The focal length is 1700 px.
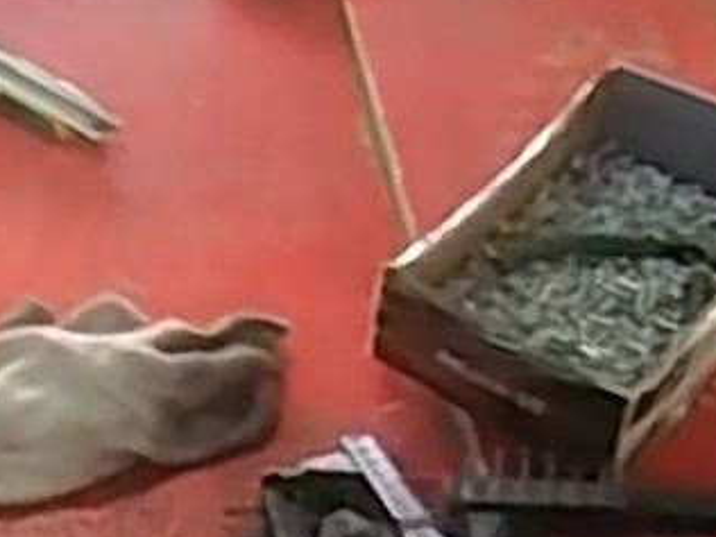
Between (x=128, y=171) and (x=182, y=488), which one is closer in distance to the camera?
(x=182, y=488)

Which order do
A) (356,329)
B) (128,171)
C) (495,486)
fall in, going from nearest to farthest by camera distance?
(495,486) → (356,329) → (128,171)

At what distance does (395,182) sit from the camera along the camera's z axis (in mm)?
840

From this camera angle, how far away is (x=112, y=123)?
2.835 feet

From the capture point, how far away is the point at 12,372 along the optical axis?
27.03 inches

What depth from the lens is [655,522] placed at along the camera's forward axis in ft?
2.17

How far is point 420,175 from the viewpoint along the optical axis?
0.85m

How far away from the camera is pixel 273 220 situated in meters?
0.82

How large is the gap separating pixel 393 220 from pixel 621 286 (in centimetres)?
11.7

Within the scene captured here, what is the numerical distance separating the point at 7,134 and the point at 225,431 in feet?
0.82

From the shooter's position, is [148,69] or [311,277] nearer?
[311,277]

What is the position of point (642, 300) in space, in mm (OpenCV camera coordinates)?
(123, 14, 758)

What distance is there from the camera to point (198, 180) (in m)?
0.84

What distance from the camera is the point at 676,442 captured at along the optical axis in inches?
28.27

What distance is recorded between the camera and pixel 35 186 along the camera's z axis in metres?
0.84

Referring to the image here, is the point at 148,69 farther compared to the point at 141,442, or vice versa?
the point at 148,69

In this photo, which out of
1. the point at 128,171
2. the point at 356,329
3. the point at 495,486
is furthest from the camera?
the point at 128,171

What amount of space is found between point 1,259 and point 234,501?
0.19m

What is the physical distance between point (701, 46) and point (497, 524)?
371 mm

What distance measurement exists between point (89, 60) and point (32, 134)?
6.5cm

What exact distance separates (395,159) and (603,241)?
0.12 meters

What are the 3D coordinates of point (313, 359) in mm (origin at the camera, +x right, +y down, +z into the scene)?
(-19, 40, 743)

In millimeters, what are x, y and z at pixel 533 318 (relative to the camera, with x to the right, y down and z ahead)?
(75, 22, 743)
